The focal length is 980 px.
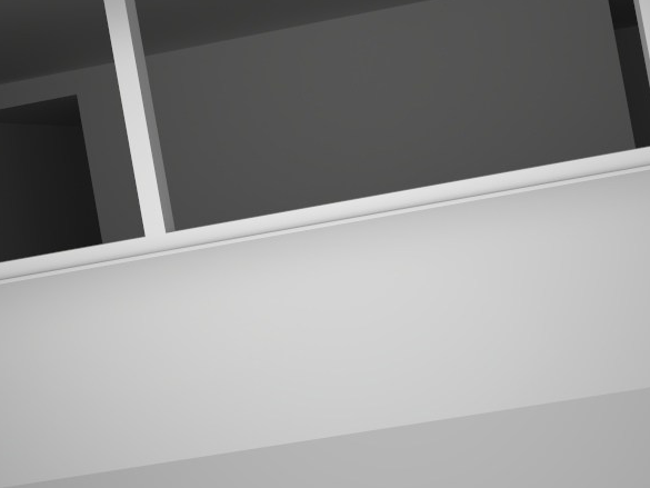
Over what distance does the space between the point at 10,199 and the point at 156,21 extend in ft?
13.3

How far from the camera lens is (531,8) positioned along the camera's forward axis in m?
8.89

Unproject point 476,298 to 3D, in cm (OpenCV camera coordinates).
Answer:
(60, 22, 389)

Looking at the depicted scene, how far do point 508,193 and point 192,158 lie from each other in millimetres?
6406

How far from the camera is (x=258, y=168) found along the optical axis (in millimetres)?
9481

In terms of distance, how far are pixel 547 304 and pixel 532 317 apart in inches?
3.1

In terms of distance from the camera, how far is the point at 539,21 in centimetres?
889

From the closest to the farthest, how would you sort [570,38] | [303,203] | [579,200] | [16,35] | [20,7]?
1. [579,200]
2. [20,7]
3. [16,35]
4. [570,38]
5. [303,203]

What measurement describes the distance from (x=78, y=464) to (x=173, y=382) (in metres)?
0.53

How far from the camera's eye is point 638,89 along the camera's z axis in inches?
496

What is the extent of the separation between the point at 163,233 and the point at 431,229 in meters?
1.04

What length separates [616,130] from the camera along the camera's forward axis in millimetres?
8868

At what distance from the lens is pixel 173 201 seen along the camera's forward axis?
965cm

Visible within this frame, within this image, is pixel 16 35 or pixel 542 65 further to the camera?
pixel 542 65

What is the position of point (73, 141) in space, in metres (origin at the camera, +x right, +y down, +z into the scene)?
(-3.26, -1.34, 12.90)

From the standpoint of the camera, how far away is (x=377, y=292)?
3.95 metres

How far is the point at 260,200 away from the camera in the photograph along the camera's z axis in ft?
31.2

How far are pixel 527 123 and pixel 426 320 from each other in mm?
5474

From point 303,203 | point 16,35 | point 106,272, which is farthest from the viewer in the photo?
point 303,203

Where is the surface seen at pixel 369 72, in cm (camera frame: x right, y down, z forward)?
(42, -162, 921)

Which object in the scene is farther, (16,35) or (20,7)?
(16,35)

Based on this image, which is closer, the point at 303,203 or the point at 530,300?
the point at 530,300

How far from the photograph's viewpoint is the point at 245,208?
9.54 m
